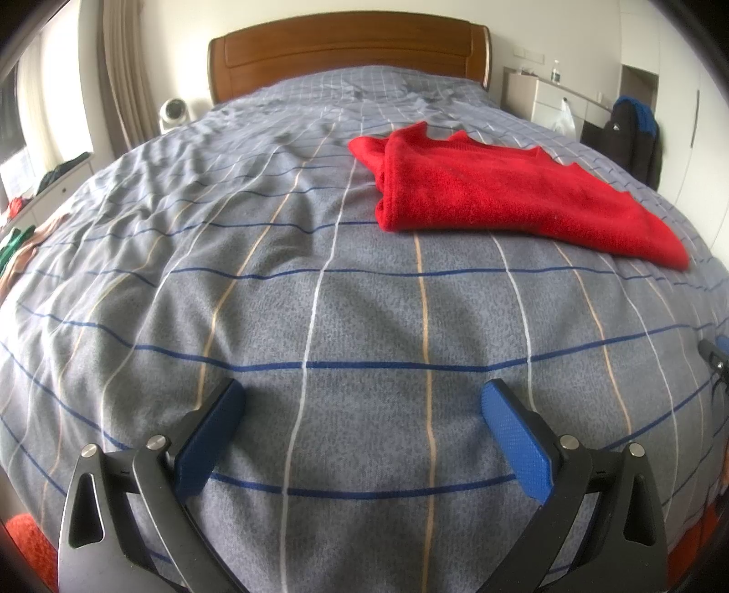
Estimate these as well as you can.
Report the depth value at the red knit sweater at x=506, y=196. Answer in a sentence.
The depth of the red knit sweater at x=506, y=196 is 6.0 inches.
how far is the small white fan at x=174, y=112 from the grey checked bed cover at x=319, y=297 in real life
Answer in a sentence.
A straight line from the grey checked bed cover at x=319, y=297 to the small white fan at x=174, y=112 would be 88.9 inches long.
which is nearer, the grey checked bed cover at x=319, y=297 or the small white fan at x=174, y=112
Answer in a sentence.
In the comparison between the grey checked bed cover at x=319, y=297 and the small white fan at x=174, y=112, the closer to the camera is the grey checked bed cover.
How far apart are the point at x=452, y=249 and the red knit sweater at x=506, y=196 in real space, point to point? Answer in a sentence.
The direct distance between the point at x=452, y=249 and the red knit sweater at x=506, y=196 works out to 2.3 inches.
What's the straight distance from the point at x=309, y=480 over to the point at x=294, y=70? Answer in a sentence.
Measured point to point, the point at x=309, y=480 and the point at x=294, y=70 are 72.3 inches apart.
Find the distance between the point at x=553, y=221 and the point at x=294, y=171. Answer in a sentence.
Between the point at x=553, y=221 and the point at x=294, y=171, the distance is 8.6 inches.
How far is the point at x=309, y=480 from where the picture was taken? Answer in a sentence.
The camera is separated from the point at x=309, y=480 by 3.0 inches.
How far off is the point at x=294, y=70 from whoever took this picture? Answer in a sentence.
The camera sees the point at x=294, y=70 at a depth of 46.8 inches.
